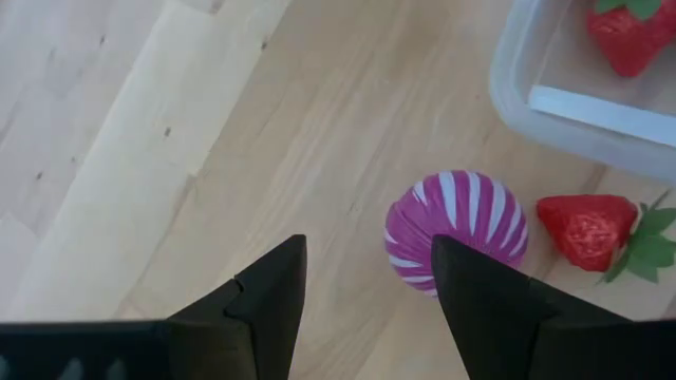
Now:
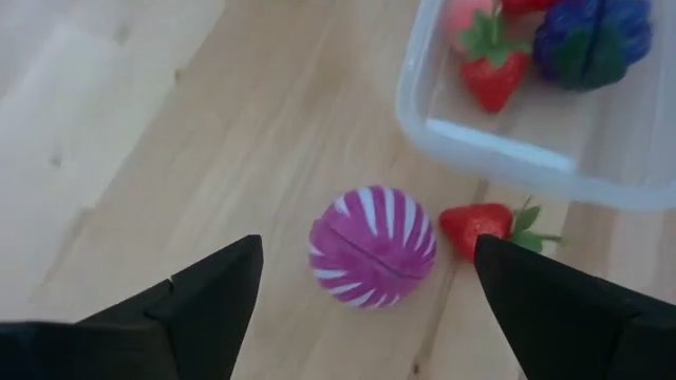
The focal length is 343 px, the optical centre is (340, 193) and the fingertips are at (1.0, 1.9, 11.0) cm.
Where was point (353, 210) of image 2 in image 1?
[432, 198]
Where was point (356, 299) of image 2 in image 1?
[431, 290]
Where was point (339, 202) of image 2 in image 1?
[418, 187]
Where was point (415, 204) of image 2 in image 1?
[506, 193]
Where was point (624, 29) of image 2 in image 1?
out of view
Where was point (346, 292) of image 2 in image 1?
[420, 284]
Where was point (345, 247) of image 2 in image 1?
[420, 238]
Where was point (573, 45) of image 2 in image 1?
out of view
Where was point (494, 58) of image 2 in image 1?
[638, 7]
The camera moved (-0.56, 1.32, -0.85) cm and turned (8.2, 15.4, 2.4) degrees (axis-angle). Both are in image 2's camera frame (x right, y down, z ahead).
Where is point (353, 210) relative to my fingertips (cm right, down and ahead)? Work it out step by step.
Same point in image 1: (432, 198)
Lens distortion: small
Without the rotation = (432, 198) rotated by (-8.2, -15.4, -2.4) degrees = (339, 245)
Parallax in y = 245 - 210 = 35 px
Pixels from centre = 245 - 193 = 52 px
Depth = (focal length · move down - pixels from centre · move ahead) / parallax = (343 · 1.32 - 52 · (-0.85)) / 35 = (452.76 - (-44.2)) / 35 = 496.96 / 35 = 14.2 cm
Right of the camera = (x - centre x) · depth / focal length = (353 - 340) · 14.2 / 343 = 0.5 cm
Down from the camera = (y - centre y) · depth / focal length = (210 - 193) · 14.2 / 343 = 0.7 cm
From the fingertips = (right, down, depth) - fingertips = (0.5, 0.7, 14.2) - (1.0, 1.9, 11.0) = (-0.5, -1.2, 3.2) cm
Between the fingers? no
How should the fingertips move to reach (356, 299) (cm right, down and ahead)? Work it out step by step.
Same point in image 1: (431, 290)
Lens distortion: small
Without the rotation = (431, 290) rotated by (-8.2, -15.4, -2.4) degrees = (344, 339)
Parallax in y = 339 - 299 = 40 px
Pixels from centre = 339 - 193 = 146 px
Depth = (focal length · move down - pixels from centre · move ahead) / parallax = (343 · 1.32 - 146 · (-0.85)) / 40 = (452.76 - (-124.1)) / 40 = 576.86 / 40 = 14.4 cm
Right of the camera = (x - centre x) · depth / focal length = (356 - 340) · 14.4 / 343 = 0.7 cm
Down from the camera = (y - centre y) · depth / focal length = (299 - 193) · 14.4 / 343 = 4.5 cm
From the fingertips = (right, down, depth) - fingertips = (0.7, 4.5, 14.4) - (1.0, 1.9, 11.0) = (-0.3, 2.6, 3.4) cm
Between the fingers? no
